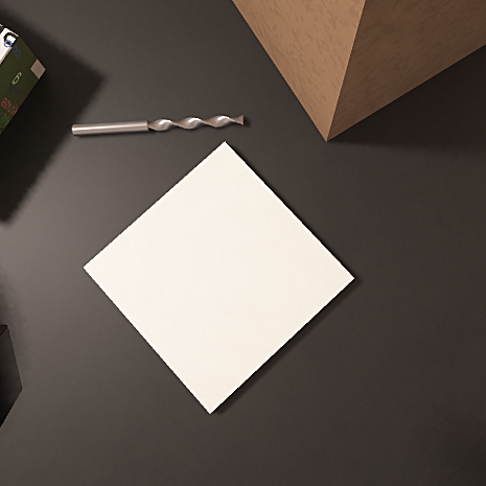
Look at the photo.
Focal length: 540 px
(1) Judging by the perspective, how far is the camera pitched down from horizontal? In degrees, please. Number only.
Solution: 82
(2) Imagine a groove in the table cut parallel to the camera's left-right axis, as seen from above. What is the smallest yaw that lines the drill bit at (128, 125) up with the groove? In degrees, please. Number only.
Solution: 3
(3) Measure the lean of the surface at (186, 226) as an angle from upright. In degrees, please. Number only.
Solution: 90
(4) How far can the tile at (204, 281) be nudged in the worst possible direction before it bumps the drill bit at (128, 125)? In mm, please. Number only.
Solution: 8
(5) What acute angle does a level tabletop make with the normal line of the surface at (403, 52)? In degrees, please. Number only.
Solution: 0
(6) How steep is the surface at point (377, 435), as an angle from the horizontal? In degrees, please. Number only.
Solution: 0
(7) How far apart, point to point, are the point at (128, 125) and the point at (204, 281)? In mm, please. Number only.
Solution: 76
